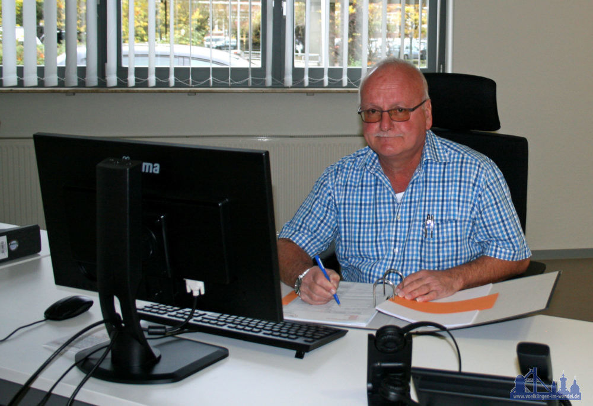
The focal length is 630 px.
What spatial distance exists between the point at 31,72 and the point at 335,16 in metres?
1.80

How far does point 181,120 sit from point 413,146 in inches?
90.4

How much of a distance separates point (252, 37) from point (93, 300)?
100 inches

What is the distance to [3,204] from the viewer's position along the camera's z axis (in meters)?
3.73

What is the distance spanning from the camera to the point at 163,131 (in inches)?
151

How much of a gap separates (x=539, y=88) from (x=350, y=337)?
3.16 meters

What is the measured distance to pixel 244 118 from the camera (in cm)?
386

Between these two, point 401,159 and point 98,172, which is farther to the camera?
point 401,159

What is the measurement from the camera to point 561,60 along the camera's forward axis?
3930 millimetres

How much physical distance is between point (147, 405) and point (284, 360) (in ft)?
0.90

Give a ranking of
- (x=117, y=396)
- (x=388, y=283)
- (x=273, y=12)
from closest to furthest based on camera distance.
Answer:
(x=117, y=396) < (x=388, y=283) < (x=273, y=12)

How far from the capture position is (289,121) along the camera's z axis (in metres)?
3.89

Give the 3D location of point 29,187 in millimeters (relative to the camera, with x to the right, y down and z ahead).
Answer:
(-1578, -91, 3730)

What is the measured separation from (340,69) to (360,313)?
8.83ft

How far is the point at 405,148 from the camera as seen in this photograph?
1.79m

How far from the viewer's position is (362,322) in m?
1.33

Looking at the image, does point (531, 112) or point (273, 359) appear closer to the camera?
point (273, 359)

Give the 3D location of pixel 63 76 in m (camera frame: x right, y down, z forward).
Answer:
(-1.38, -0.75, 3.72)

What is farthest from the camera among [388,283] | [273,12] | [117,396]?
[273,12]

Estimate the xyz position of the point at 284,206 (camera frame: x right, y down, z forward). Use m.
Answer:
(-0.07, 0.02, 3.93)

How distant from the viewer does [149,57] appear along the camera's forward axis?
3652mm

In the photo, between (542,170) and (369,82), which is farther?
(542,170)

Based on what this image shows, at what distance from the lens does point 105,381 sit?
1.10 meters
